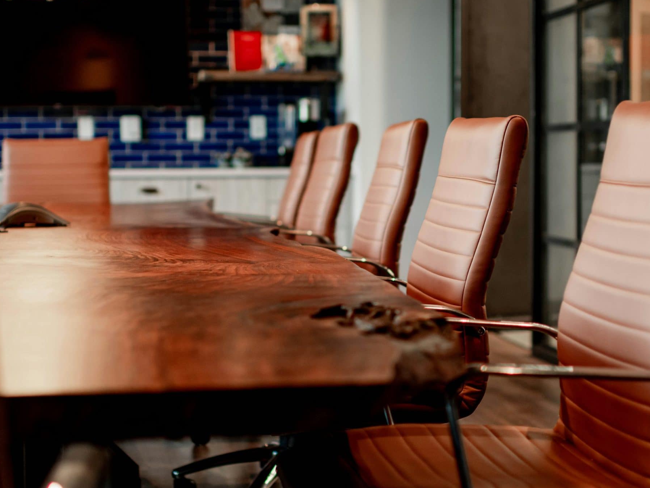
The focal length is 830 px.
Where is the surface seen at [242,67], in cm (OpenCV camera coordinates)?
(-58, -124, 584)

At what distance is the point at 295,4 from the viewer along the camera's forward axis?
6091 mm

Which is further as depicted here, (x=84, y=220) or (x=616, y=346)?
(x=84, y=220)

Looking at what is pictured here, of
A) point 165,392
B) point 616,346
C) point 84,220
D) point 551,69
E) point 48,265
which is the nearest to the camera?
point 165,392

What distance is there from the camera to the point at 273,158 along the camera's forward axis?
6.17 m

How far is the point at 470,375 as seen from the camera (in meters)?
0.99

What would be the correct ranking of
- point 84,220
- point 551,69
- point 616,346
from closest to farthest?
point 616,346, point 84,220, point 551,69

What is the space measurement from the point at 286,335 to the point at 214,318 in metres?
0.14

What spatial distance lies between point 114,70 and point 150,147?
606 mm

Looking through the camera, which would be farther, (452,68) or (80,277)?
(452,68)

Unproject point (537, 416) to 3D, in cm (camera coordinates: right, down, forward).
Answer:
(78, 63, 302)

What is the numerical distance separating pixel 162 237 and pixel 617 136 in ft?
4.28

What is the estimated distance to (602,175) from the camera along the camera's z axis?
140cm

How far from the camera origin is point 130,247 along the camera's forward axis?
197 cm

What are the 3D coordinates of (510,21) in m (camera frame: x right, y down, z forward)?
(1.09, -1.31, 4.83)

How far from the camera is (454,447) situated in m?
1.02

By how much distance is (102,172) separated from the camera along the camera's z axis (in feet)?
14.5

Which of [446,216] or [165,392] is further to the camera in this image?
[446,216]

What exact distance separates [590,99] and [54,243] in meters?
2.40

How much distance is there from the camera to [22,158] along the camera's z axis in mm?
4369

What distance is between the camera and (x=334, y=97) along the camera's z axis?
6.23 metres

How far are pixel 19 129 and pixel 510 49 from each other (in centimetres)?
351

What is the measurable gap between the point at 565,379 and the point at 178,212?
2.26 m
